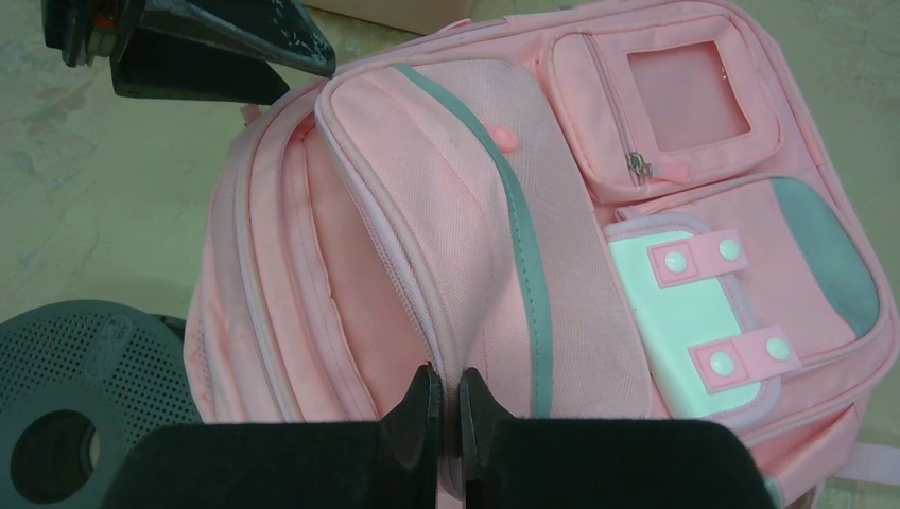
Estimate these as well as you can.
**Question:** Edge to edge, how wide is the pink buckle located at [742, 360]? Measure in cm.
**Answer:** It's about 2.3 cm across.

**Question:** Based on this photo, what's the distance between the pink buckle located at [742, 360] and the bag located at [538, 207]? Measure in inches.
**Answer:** Looks like 5.2 in.

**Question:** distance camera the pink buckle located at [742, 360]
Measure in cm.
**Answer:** 23.4 cm or so.

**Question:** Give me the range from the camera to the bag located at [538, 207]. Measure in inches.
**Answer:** I'd say 8.6 in.

